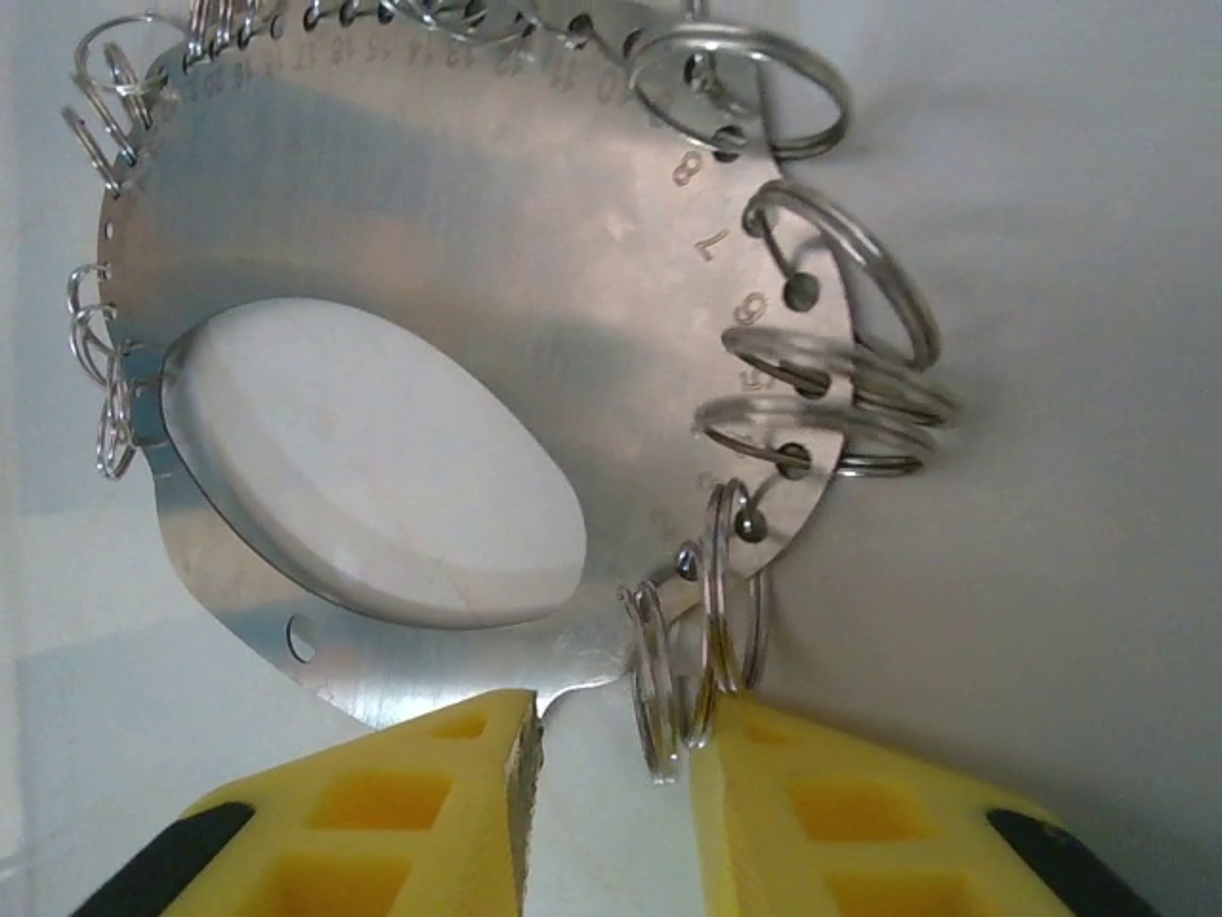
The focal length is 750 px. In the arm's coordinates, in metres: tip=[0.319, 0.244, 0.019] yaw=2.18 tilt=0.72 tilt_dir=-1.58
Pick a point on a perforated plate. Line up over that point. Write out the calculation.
Perforated plate: at (485, 199)
Spot straight below the gripper: (624, 722)
Gap right in the picture ≈ -0.022 m
Gap up in the picture ≈ 0.068 m
Picture right, in the arm's axes = (cos(yaw), sin(yaw)) = (cos(2.18), sin(2.18)) = (-0.572, 0.820)
Picture up, in the arm's axes = (-sin(yaw), cos(yaw)) = (-0.820, -0.572)
Move = gap right × picture right + gap up × picture up = -0.022 × (-0.572, 0.820) + 0.068 × (-0.820, -0.572) = (-0.043, -0.057) m
Goal = tip + move = (0.319, 0.244) + (-0.043, -0.057) = (0.276, 0.187) m
Length of the move = √((-0.043)² + (-0.057)²) = 0.071 m
Lined up already (within 0.02 m)? 0.071 ≥ 0.02, so no
